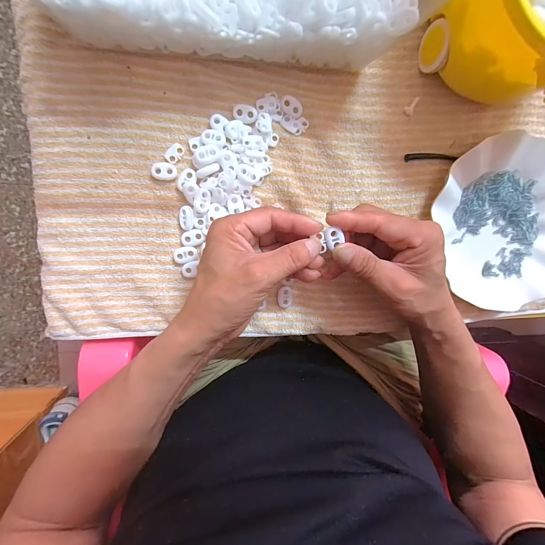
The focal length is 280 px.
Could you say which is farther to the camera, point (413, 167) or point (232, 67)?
point (413, 167)

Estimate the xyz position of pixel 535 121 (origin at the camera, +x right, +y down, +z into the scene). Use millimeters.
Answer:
(294, -169, 318)

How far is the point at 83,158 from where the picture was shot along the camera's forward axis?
0.256 meters

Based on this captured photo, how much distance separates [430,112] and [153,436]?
421 mm

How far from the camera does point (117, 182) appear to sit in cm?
26.2

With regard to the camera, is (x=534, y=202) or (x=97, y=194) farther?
(x=534, y=202)

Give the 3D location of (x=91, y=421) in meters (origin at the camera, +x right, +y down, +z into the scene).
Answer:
(-0.149, 0.123, 0.235)

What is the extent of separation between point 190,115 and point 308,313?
22.4cm

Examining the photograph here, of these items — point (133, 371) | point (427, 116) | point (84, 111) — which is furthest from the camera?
point (427, 116)

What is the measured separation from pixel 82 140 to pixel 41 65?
6.2cm

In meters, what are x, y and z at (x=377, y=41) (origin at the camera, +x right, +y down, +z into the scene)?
(0.081, -0.179, 0.221)

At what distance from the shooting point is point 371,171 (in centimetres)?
29.6

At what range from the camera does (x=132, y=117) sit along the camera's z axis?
0.258 m

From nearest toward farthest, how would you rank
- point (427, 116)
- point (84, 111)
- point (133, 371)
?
point (133, 371)
point (84, 111)
point (427, 116)

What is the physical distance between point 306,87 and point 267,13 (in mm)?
75

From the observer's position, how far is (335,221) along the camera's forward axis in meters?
0.231

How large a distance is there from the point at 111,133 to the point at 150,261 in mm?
120

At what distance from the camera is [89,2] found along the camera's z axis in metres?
0.185

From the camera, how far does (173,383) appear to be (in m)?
0.234

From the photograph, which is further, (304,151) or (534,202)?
(534,202)

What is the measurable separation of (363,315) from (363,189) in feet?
0.444

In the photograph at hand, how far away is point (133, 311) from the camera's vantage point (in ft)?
0.912

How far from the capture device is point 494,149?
29.5cm
